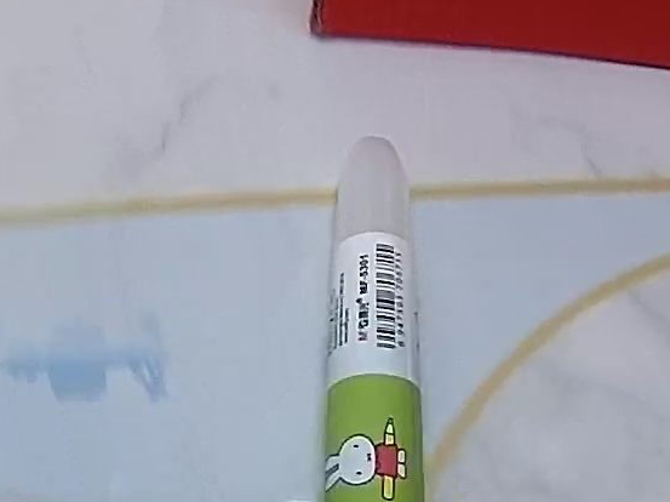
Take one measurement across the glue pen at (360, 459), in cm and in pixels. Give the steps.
Real size ≈ 1.7 cm
Endpoints: (326, 459), (421, 459)
Size in the image = 421 − 326 = 95 px
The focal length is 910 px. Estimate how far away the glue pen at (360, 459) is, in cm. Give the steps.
Distance from the camera = focal length × real size ÷ size in the image = 910 × 1.7 ÷ 95 = 16.3 cm
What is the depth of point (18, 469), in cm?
17.4
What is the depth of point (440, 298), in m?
0.208
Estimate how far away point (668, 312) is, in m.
0.214
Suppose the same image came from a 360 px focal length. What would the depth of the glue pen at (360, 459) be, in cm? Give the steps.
Distance from the camera = focal length × real size ÷ size in the image = 360 × 1.7 ÷ 95 = 6.4 cm
